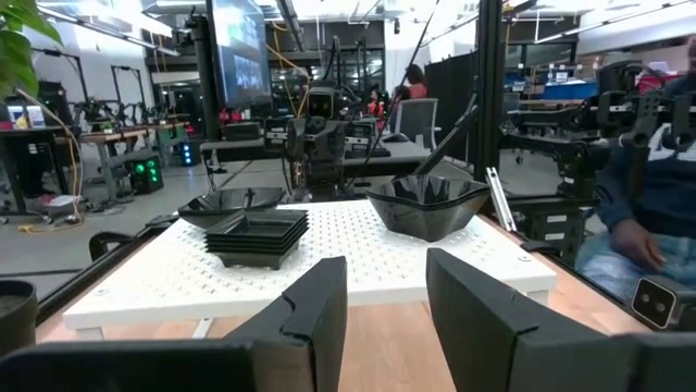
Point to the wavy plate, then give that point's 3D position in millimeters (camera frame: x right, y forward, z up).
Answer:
(426, 205), at (62, 287, -5)

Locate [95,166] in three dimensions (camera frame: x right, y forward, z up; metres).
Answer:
(-2.687, 3.659, 0.353)

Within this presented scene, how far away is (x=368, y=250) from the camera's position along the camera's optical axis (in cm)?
29.1

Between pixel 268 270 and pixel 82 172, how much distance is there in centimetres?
425.9

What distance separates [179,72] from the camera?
14.382 feet

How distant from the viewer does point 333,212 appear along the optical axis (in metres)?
0.40

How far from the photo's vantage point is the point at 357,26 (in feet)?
13.22

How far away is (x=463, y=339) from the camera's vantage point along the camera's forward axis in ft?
0.26

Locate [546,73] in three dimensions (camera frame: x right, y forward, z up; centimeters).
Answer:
(227.2, 406.1, 146.6)

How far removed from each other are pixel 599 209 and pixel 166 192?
4098 millimetres

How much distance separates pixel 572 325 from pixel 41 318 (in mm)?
608

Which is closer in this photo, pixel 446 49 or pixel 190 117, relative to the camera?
pixel 446 49

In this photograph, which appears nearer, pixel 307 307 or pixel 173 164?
pixel 307 307

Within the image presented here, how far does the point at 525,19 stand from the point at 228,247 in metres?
4.85

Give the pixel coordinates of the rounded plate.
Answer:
(234, 205)

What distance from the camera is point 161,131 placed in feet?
14.59

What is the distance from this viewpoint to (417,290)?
0.782 feet

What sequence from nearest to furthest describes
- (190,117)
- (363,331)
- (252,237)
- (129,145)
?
(252,237)
(363,331)
(129,145)
(190,117)

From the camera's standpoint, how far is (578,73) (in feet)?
13.93

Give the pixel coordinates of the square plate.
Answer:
(259,233)
